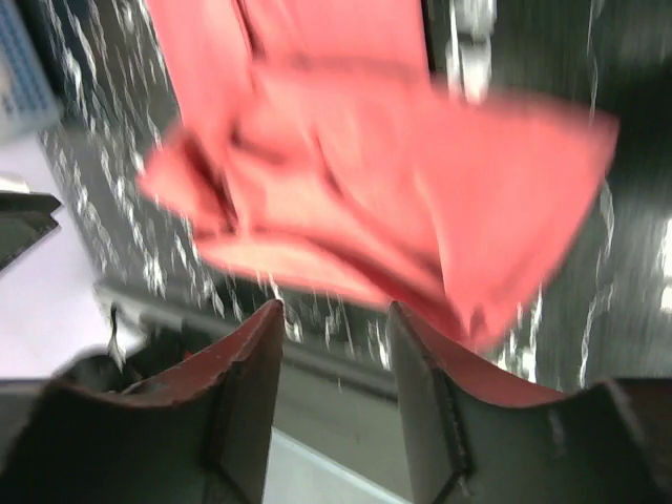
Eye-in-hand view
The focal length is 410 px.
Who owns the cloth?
I can't tell who owns it from the photo.
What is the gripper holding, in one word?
Nothing
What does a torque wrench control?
How tightly a bolt is turned
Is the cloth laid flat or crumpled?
Crumpled, with creases
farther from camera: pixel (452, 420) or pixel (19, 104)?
pixel (19, 104)
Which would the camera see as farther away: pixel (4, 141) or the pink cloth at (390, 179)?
pixel (4, 141)
